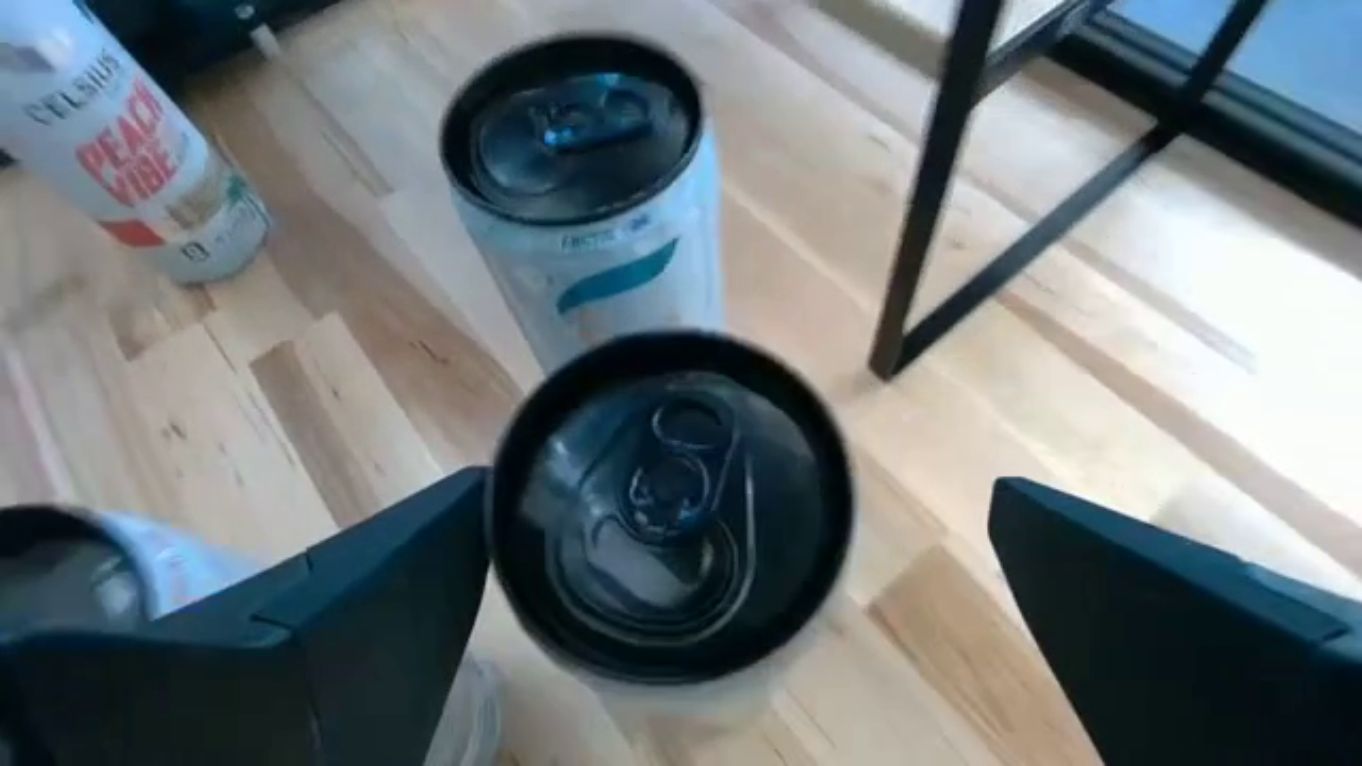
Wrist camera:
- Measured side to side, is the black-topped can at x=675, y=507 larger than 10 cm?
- no
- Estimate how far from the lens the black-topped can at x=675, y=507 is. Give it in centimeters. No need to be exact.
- 10 cm
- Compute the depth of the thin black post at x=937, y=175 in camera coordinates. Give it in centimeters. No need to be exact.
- 18 cm
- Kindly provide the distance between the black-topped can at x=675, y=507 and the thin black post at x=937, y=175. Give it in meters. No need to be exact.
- 0.13 m
